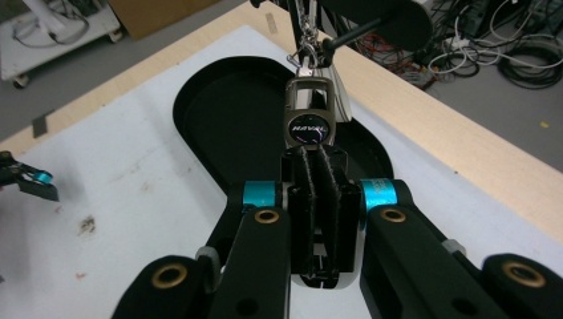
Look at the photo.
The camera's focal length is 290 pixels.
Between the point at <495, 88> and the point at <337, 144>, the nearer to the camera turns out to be the point at <337, 144>.
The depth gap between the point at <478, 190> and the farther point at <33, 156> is 12.1 centimetres.
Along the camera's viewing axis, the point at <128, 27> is 154.4 centimetres out.
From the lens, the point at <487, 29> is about 125.8 centimetres away.
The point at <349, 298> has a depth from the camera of 24.5 centimetres.
